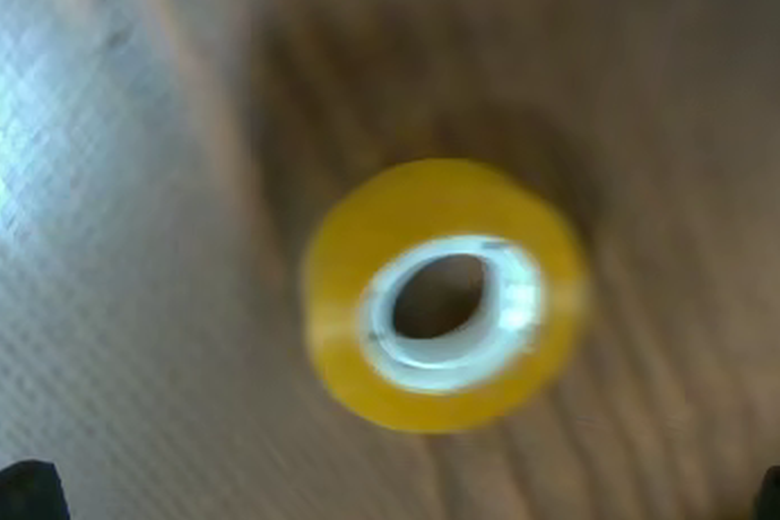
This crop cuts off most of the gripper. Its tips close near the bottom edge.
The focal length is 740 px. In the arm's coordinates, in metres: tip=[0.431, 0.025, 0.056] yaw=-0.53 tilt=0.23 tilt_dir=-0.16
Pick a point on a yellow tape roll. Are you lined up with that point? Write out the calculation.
Yellow tape roll: pixel (444, 209)
Where the gripper would land: (341, 335)
Gap right in the image ≈ 0.020 m
Gap up in the image ≈ 0.023 m
Image right, in the arm's axes = (cos(yaw), sin(yaw)) = (cos(-0.53), sin(-0.53)) = (0.863, -0.506)
Image up, in the arm's axes = (-sin(yaw), cos(yaw)) = (0.506, 0.863)
Move = gap right · image right + gap up · image up = 0.020 · (0.863, -0.506) + 0.023 · (0.506, 0.863) = (0.029, 0.010) m
New position = tip + move = (0.431, 0.025) + (0.029, 0.010) = (0.460, 0.035) m
Length of the move = √(0.029² + 0.010²) = 0.031 m
Lined up (within 0.02 m)? 0.031 ≥ 0.02, so no
